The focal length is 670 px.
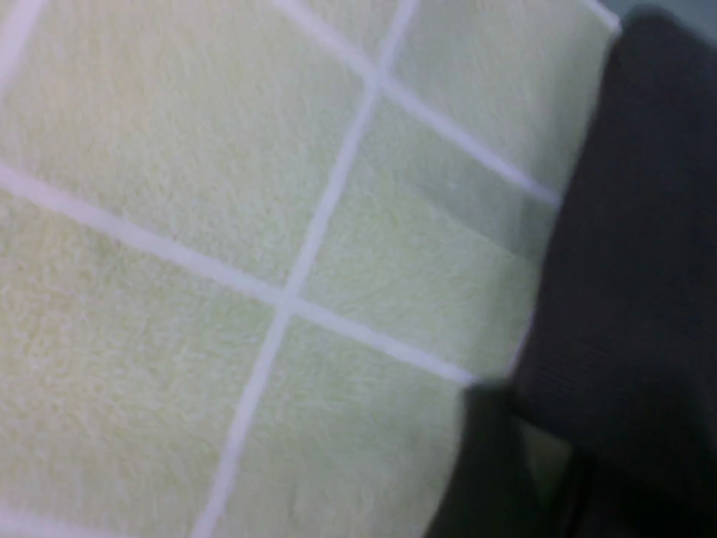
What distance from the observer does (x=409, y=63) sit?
0.371 ft

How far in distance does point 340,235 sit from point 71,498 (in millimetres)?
52

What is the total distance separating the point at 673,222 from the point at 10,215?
4.57 inches

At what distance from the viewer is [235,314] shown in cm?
9.8

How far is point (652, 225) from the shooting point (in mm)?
131

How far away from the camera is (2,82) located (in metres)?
0.09

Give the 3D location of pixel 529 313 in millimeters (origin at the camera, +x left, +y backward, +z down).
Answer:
(-32, -124, 8)

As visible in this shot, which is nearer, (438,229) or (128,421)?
(128,421)

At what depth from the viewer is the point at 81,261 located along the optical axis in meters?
0.09

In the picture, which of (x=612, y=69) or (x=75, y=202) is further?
(x=612, y=69)

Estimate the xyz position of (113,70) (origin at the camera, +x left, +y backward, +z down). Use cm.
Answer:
(3.3, -9.2, -2.6)

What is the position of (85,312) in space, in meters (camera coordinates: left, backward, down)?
(0.035, -0.089, 0.006)

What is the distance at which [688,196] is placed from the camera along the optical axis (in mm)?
135

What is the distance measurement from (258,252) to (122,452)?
33 millimetres

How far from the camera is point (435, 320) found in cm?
11.4

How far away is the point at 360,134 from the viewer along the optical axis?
10.9 centimetres

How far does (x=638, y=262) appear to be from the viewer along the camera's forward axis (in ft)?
0.43

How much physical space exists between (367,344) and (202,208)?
33mm

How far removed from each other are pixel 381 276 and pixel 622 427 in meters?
0.06

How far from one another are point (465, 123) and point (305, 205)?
34 mm
